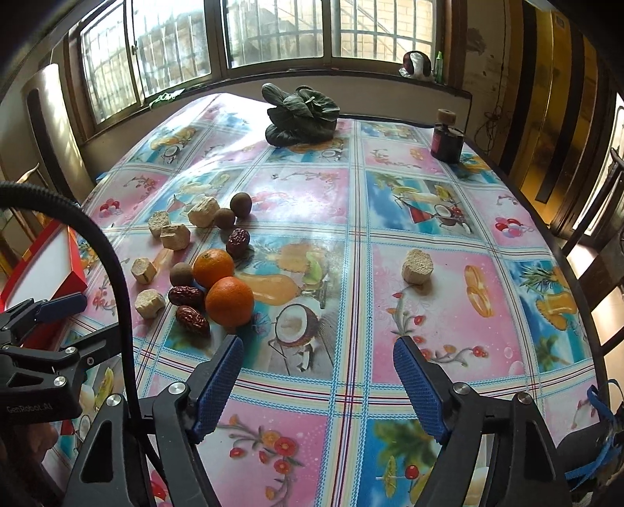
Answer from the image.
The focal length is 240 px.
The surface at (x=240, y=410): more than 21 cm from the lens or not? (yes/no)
no
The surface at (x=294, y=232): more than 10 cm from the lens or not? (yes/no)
yes
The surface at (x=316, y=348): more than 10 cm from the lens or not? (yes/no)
yes
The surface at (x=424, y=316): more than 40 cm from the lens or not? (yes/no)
no
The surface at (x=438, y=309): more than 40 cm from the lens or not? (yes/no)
no
